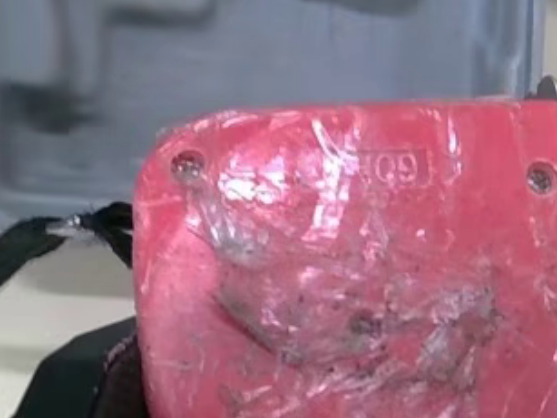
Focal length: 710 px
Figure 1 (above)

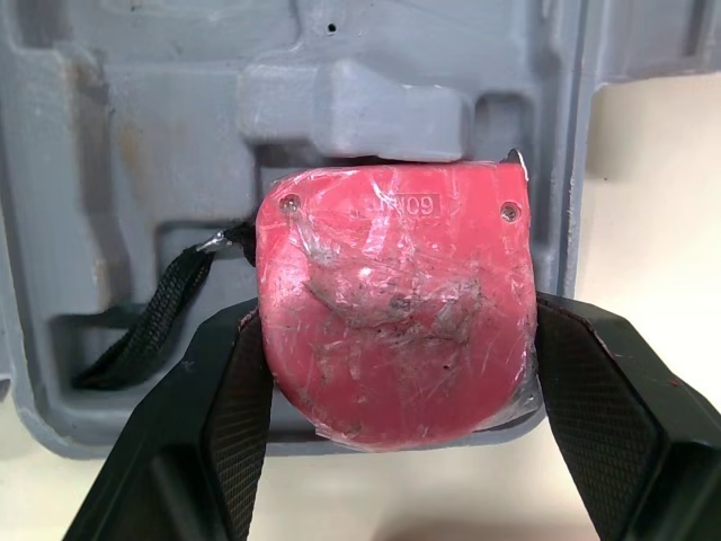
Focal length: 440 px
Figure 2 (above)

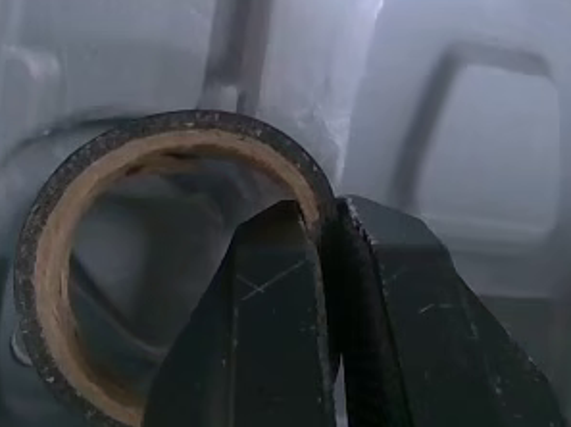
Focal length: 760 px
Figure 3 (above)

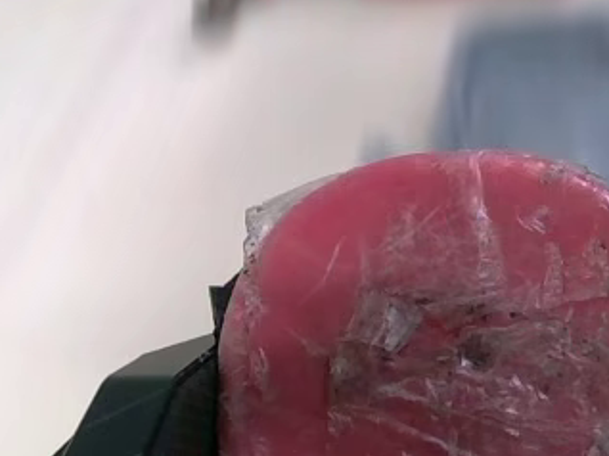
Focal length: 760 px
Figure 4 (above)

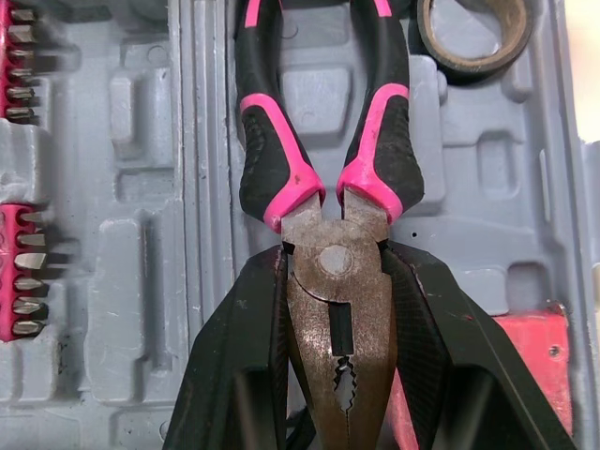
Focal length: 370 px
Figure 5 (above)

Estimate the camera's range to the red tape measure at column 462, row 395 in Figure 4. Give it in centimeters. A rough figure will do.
Around 8 centimetres.
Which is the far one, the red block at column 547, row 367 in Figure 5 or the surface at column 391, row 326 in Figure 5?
The red block at column 547, row 367 in Figure 5, I'd say.
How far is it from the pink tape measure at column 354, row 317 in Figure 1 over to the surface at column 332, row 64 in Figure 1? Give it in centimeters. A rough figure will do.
Looks like 9 centimetres.
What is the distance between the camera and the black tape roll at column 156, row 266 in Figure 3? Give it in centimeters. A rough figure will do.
Somewhere near 11 centimetres.
